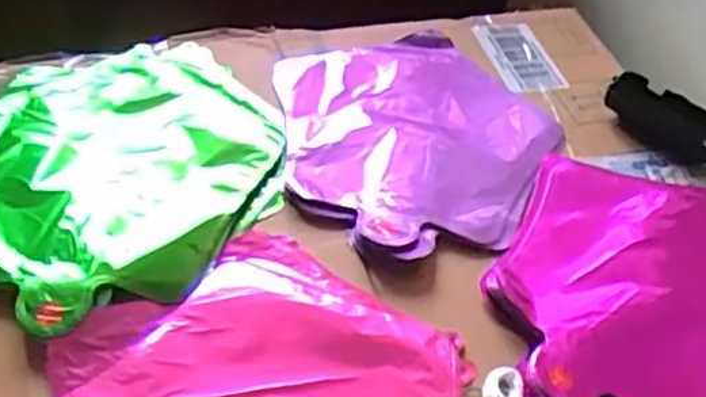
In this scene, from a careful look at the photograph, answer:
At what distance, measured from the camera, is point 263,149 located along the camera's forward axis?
63.1 centimetres

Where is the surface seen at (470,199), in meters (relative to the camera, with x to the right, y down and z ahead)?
(0.091, 0.001, 0.613)

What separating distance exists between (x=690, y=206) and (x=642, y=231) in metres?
0.068

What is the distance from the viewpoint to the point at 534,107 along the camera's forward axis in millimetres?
713

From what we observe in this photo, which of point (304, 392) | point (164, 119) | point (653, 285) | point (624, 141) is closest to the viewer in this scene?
point (304, 392)

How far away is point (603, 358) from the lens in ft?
1.701

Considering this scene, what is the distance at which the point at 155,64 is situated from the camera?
2.314ft

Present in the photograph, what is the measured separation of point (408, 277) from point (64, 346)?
8.97 inches

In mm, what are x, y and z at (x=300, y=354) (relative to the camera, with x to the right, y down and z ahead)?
(-33, 99, 504)

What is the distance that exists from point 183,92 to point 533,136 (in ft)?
0.987

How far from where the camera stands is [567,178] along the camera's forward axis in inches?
25.58

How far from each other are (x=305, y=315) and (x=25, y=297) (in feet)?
0.581

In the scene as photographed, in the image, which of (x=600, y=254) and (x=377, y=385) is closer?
(x=377, y=385)

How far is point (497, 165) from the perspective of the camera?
648 millimetres

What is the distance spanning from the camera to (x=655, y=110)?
2.355ft

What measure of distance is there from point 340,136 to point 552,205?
0.179 meters

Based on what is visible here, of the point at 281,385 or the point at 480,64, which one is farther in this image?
the point at 480,64

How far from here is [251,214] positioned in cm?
59.0

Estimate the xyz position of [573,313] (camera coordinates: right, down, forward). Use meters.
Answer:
(0.152, 0.079, 0.541)

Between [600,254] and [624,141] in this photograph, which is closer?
[600,254]

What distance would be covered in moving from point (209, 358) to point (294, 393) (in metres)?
0.060

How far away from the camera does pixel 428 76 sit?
722 millimetres

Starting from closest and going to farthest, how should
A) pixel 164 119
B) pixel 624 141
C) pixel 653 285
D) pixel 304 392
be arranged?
pixel 304 392
pixel 653 285
pixel 164 119
pixel 624 141
